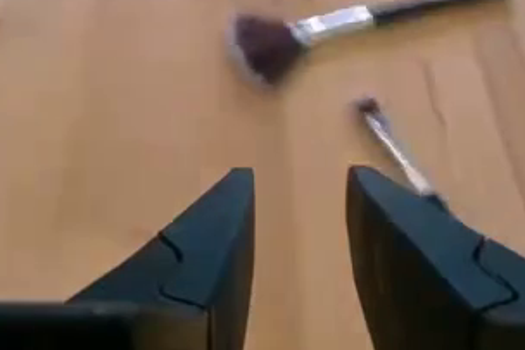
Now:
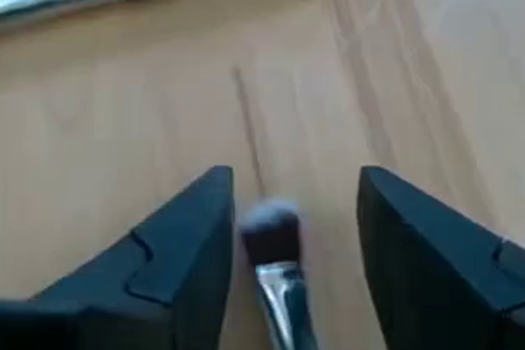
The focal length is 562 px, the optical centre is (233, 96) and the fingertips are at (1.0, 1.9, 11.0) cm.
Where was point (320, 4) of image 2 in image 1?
[465, 31]
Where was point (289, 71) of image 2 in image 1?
[451, 64]
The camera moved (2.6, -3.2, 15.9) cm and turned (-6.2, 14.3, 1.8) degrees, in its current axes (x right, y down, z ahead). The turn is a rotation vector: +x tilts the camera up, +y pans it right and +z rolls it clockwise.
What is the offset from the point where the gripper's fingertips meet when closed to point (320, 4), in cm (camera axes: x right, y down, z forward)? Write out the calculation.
Match in image 1: (465, 31)
Lens distortion: too large to triangulate
Depth ≈ 14.0 cm
Right of the camera = (x - centre x) × depth / focal length = (320 - 233) × 14.0 / 562 = 2.2 cm
Down from the camera = (y - centre y) × depth / focal length = (4 - 96) × 14.0 / 562 = -2.3 cm
From the fingertips = (right, down, depth) - fingertips = (2.2, -2.3, 14.0) - (1.0, 1.9, 11.0) = (1.2, -4.2, 3.0) cm
Is that point where the fingertips would close? no
